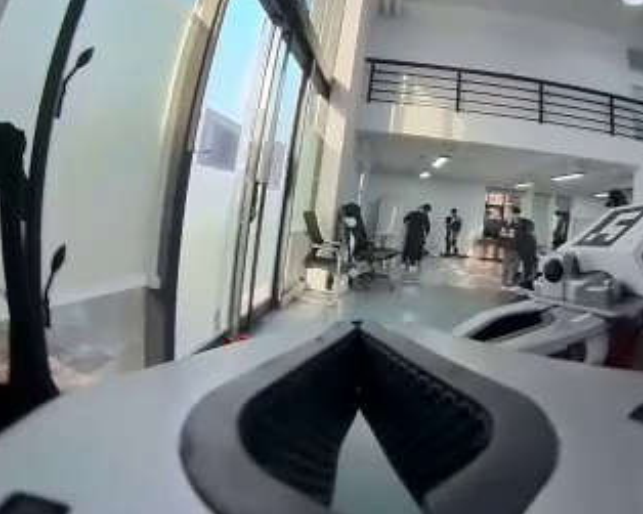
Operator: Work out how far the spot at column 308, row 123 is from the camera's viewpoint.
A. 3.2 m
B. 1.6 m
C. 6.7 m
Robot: A. 3.2 m
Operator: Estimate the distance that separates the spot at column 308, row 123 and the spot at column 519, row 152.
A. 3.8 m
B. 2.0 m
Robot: A. 3.8 m
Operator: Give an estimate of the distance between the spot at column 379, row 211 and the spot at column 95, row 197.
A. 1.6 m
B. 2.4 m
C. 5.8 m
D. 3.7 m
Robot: C. 5.8 m
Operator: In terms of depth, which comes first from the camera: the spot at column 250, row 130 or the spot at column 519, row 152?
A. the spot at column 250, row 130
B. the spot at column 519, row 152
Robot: A. the spot at column 250, row 130
